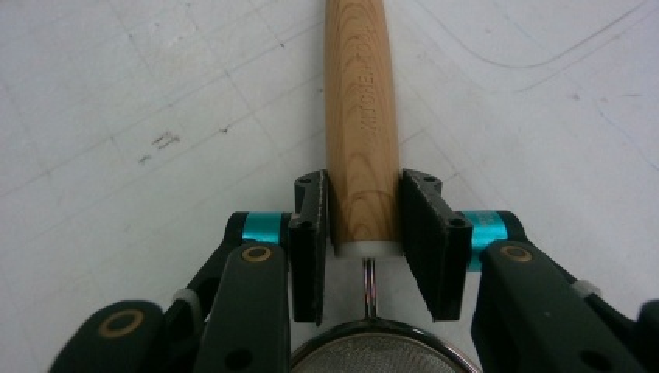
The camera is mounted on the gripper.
- Which is further into the scene, pixel [507, 92] or pixel [305, 204]?
- Pixel [507, 92].
- How far off is pixel [171, 86] from whoever took this picture?
- 12.4 centimetres.
- What is the distance between the camera and pixel [555, 98]?
- 12.2 centimetres.
- Compute the depth of pixel [487, 86] in camera coordinates.
- 12.3 centimetres.
- how far between pixel [577, 238] and pixel [417, 67]
- 7.9 centimetres.
- Distance of pixel [417, 67] from the lens?
- 12.5 centimetres.
